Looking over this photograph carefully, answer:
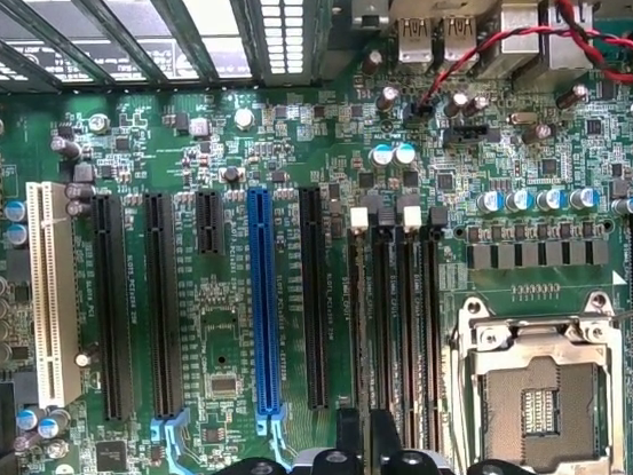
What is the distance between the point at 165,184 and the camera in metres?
0.187

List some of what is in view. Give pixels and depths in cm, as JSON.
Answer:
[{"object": "ram", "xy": [362, 317], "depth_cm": 18.7}]

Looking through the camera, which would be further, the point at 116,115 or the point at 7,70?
the point at 116,115

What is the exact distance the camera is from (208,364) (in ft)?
0.612

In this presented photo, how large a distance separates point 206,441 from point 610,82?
0.758ft

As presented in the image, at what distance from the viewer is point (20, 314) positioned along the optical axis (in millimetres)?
183

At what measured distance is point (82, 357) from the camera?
0.174m

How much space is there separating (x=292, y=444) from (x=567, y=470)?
0.119 meters

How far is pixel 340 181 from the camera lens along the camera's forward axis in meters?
0.189

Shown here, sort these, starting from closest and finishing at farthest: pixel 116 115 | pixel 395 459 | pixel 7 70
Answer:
pixel 395 459 < pixel 7 70 < pixel 116 115

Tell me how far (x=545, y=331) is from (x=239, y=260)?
0.436 ft

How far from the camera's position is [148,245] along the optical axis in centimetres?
17.9

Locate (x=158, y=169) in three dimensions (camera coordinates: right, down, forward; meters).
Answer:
(-0.065, -0.028, 0.187)

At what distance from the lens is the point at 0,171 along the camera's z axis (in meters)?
0.183

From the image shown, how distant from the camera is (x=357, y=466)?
0.096 metres

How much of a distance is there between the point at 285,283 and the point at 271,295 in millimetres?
10

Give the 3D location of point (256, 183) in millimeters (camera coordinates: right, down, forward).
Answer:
(-25, -22, 188)

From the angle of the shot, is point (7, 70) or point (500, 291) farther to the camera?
point (500, 291)
